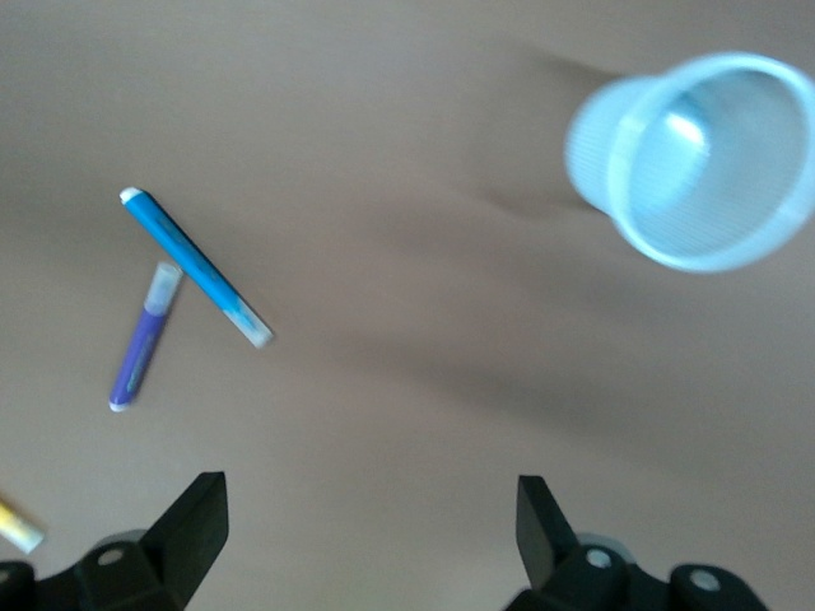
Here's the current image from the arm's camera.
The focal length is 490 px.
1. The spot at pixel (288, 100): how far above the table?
Roughly 0 millimeters.
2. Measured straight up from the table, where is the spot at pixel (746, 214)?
Roughly 74 millimeters.
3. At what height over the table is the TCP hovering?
Roughly 189 millimeters.
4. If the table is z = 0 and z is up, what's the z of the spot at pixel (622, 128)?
Roughly 91 millimeters.
